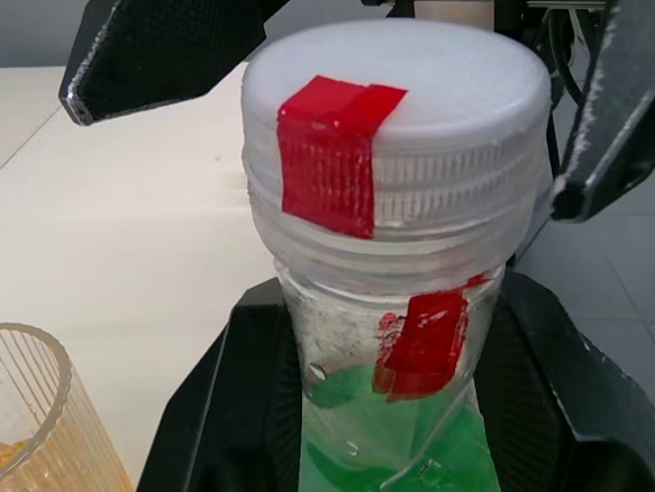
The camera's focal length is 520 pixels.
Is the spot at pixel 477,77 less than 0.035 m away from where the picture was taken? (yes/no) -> no
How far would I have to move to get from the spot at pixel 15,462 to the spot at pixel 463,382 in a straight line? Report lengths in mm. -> 124 mm
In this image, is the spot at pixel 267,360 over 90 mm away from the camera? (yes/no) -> no
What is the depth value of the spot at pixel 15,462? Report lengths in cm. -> 13.6 cm
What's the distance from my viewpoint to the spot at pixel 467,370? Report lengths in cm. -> 7.5 cm
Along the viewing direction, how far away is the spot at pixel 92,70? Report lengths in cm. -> 7.1 cm
